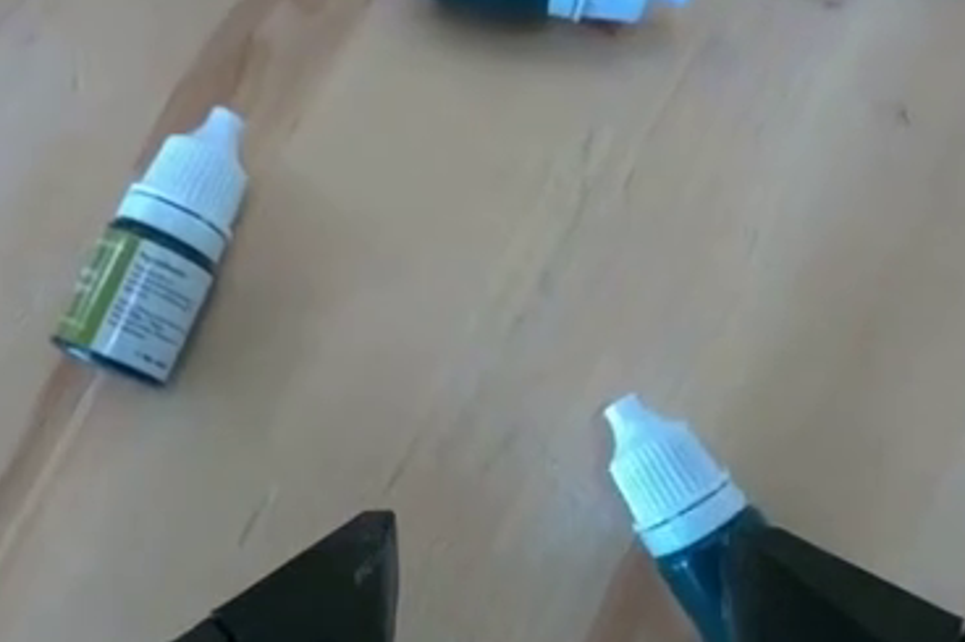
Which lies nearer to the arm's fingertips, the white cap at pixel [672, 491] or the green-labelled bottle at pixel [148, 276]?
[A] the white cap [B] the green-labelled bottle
A
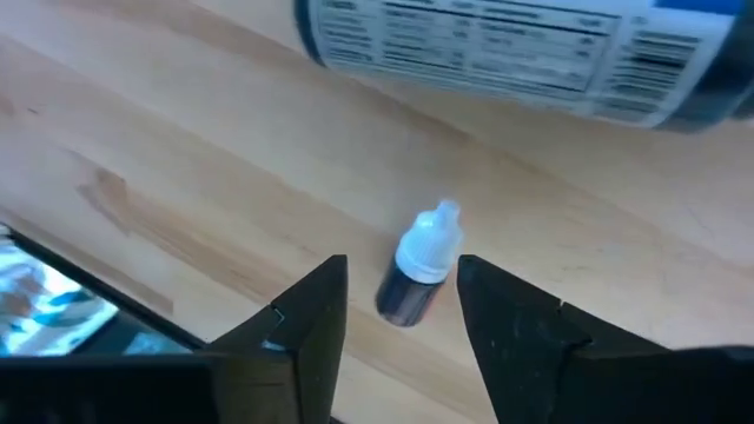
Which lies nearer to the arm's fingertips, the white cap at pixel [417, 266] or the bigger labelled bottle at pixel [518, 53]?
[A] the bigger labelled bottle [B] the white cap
B
